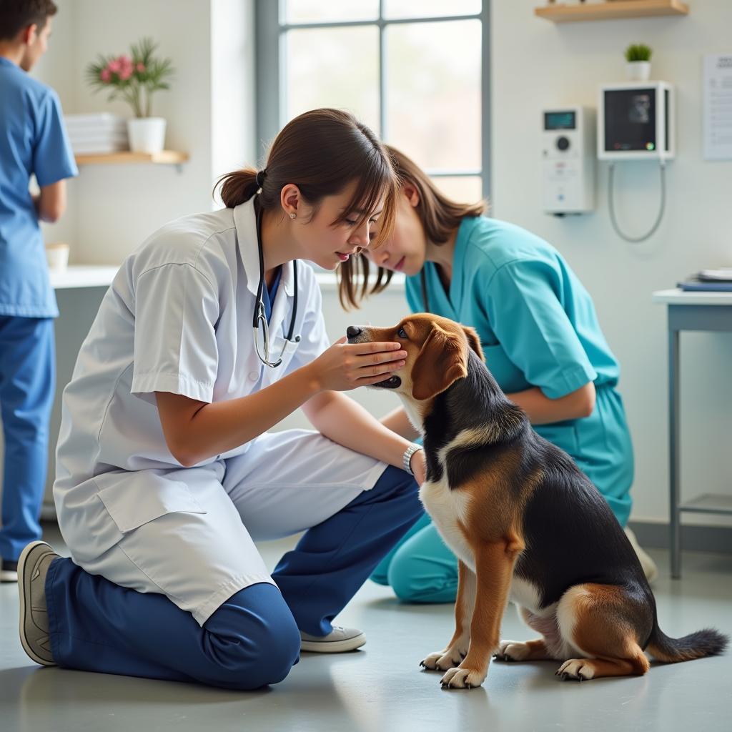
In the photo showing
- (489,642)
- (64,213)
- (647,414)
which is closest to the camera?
(489,642)

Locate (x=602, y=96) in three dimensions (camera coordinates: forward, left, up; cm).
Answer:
(347, -74, 84)

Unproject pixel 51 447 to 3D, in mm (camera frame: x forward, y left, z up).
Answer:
(4066, 1146, -296)

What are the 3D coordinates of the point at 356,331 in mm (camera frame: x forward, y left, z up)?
(2033, 18, 63)

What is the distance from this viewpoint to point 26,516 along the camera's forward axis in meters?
3.13

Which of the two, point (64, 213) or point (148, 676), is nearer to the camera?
point (148, 676)

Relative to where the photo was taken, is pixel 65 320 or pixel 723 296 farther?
pixel 65 320

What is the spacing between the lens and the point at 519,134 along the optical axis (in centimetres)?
373

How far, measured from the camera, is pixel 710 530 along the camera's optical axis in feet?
11.6

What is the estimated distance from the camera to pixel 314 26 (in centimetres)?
416

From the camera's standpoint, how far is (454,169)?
4059 millimetres

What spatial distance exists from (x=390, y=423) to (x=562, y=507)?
0.73 meters

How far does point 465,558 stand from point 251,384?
0.55 m

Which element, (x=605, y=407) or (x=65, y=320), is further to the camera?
(x=65, y=320)

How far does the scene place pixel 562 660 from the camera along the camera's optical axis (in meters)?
2.28

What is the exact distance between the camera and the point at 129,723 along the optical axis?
1907 mm

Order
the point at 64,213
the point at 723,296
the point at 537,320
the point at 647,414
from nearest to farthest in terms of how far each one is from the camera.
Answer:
the point at 537,320, the point at 723,296, the point at 647,414, the point at 64,213

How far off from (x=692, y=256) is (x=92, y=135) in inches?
84.1

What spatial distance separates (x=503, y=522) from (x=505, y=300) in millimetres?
728

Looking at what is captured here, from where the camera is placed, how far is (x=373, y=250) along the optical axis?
2602 millimetres

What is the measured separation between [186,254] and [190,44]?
7.30 ft

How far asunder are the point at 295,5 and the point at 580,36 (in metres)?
1.17

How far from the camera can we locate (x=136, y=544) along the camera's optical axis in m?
2.08
